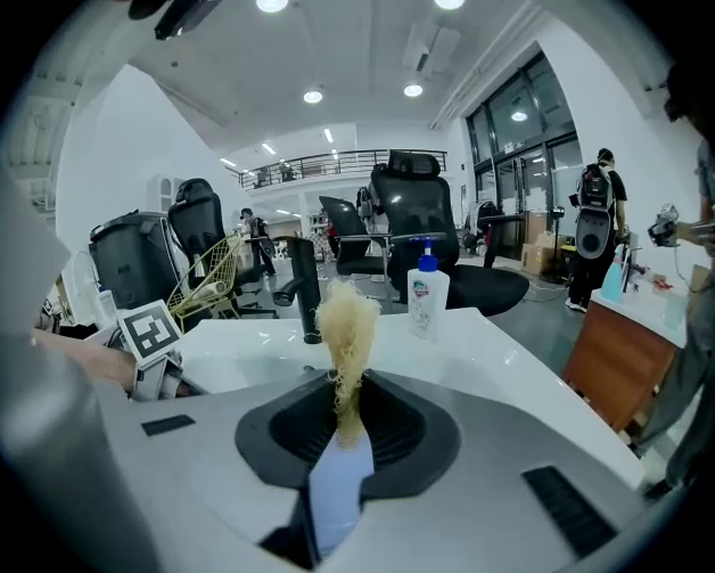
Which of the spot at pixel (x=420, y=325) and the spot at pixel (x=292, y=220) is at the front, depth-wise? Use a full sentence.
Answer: Looking at the spot at pixel (x=420, y=325) and the spot at pixel (x=292, y=220), what sits nearer the lens is the spot at pixel (x=420, y=325).
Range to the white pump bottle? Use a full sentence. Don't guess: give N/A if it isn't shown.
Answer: Measured from the camera, the white pump bottle is 25.4 cm away.
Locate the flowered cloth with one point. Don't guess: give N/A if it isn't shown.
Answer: N/A
